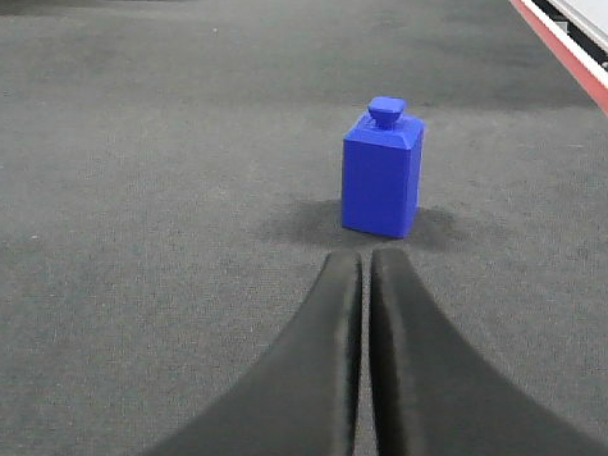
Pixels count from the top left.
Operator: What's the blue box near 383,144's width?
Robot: Around 0.052 m across.
